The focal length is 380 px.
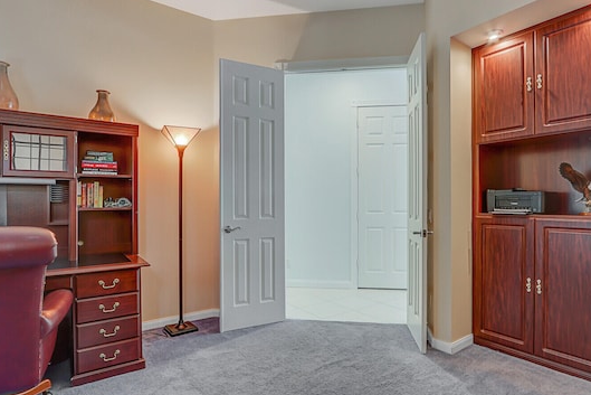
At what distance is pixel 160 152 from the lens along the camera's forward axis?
3405mm

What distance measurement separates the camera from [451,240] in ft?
9.07

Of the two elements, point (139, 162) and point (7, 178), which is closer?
point (7, 178)

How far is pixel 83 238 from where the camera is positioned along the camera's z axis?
2975 mm

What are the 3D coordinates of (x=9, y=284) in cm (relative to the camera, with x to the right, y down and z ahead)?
(-120, 36, 167)

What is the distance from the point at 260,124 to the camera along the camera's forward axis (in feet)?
11.3

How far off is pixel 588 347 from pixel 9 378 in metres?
3.09

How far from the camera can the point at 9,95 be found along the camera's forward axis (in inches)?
101

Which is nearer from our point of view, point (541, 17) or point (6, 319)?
point (6, 319)

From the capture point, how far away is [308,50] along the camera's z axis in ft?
11.6

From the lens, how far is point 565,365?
7.87ft

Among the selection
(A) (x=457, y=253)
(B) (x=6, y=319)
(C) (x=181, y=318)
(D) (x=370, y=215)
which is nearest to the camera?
(B) (x=6, y=319)

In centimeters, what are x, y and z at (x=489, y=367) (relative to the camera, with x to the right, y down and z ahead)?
(128, 111, 250)

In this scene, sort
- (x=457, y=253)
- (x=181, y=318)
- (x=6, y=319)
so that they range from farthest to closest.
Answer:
(x=181, y=318)
(x=457, y=253)
(x=6, y=319)

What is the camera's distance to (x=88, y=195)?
2854mm

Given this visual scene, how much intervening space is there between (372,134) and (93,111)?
310 cm

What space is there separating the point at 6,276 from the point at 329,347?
2.08 meters

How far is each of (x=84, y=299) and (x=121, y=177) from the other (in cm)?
93

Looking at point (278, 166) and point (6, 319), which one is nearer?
point (6, 319)

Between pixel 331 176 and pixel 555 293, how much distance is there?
284 centimetres

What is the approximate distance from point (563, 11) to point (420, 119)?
1063 mm

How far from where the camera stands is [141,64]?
10.8ft

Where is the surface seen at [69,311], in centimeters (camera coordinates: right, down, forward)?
(-138, 70, 242)
